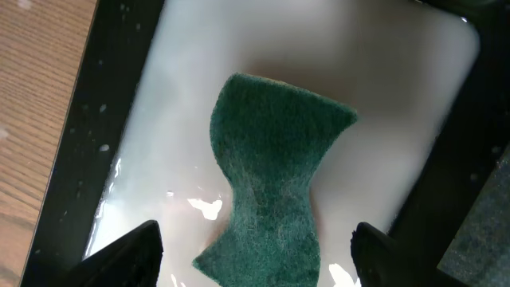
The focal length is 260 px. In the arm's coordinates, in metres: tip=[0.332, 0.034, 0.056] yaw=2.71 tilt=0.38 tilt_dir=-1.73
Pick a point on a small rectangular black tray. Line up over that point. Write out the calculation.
Small rectangular black tray: pixel (86, 119)
Where the gripper would land: (262, 206)
Offset right in the image ≈ -0.093 m
Offset up in the image ≈ 0.041 m
Image right, in the arm's axes = (cos(yaw), sin(yaw)) = (cos(2.71), sin(2.71)) = (-0.908, 0.418)
Image up, in the arm's axes = (-sin(yaw), cos(yaw)) = (-0.418, -0.908)
Move = offset right * image right + offset up * image up = -0.093 * (-0.908, 0.418) + 0.041 * (-0.418, -0.908) = (0.067, -0.076) m
New position = tip + move = (0.332, 0.034) + (0.067, -0.076) = (0.399, -0.042) m
Distance to move = sqrt(0.067^2 + (-0.076)^2) = 0.101 m
Lined up to begin with (within 0.02 m)? 0.101 >= 0.02, so no
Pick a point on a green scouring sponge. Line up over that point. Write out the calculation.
Green scouring sponge: pixel (276, 159)
Where the gripper would land: (262, 206)
Offset right in the image ≈ 0.007 m
Offset up in the image ≈ 0.024 m
Image right, in the arm's axes = (cos(yaw), sin(yaw)) = (cos(2.71), sin(2.71)) = (-0.908, 0.418)
Image up, in the arm's axes = (-sin(yaw), cos(yaw)) = (-0.418, -0.908)
Move = offset right * image right + offset up * image up = 0.007 * (-0.908, 0.418) + 0.024 * (-0.418, -0.908) = (-0.016, -0.019) m
New position = tip + move = (0.332, 0.034) + (-0.016, -0.019) = (0.316, 0.015) m
Distance to move = sqrt((-0.016)^2 + (-0.019)^2) = 0.025 m
Lined up to begin with (within 0.02 m)? 0.025 >= 0.02, so no
